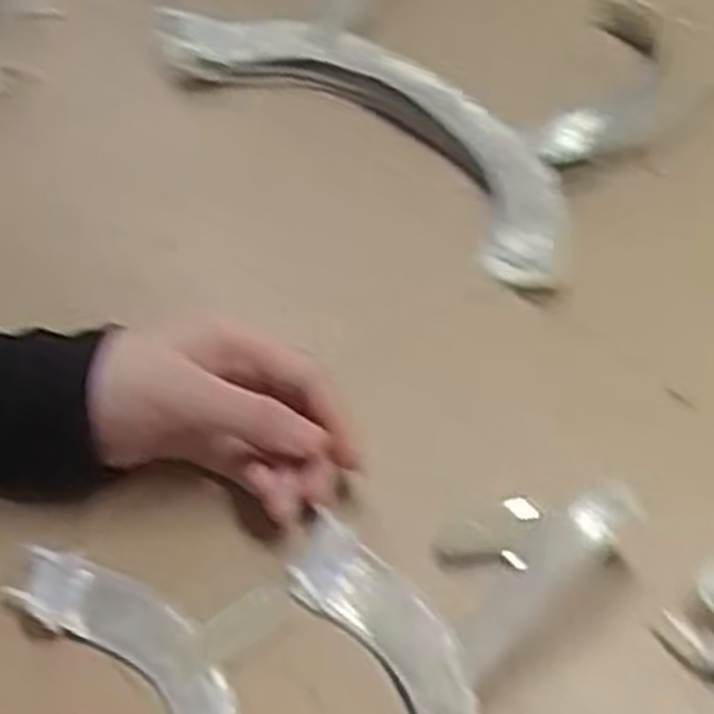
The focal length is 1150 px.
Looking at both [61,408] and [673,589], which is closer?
[673,589]

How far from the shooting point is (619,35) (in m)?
0.638

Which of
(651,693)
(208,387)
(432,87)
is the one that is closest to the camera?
(651,693)

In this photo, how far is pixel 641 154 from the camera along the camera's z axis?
561 mm

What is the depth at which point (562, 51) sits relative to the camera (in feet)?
2.187

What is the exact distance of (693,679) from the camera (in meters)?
0.396

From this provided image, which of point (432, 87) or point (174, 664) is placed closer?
point (174, 664)

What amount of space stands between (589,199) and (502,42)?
17.0cm

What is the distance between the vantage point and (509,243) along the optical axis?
52.7 cm

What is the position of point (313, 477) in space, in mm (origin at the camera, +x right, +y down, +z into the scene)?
(-17, 47, 451)

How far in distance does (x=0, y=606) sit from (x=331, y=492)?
128 mm

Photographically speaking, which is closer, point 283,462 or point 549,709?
point 549,709

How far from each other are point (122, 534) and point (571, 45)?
1.261 feet

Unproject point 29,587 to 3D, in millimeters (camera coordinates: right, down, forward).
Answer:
(-121, 87, 440)

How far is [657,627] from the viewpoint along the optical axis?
40.6 cm

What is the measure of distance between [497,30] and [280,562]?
0.387 m

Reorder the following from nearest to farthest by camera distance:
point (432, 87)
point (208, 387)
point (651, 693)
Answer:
point (651, 693), point (208, 387), point (432, 87)

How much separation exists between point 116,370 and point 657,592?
21.7 cm

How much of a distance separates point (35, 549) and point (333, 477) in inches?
4.51

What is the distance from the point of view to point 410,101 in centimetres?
59.0

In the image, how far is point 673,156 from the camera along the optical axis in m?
0.561

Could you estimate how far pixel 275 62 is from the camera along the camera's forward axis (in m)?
0.624

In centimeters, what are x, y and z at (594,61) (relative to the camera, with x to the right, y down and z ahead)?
(13.4, -16.6, 65.4)
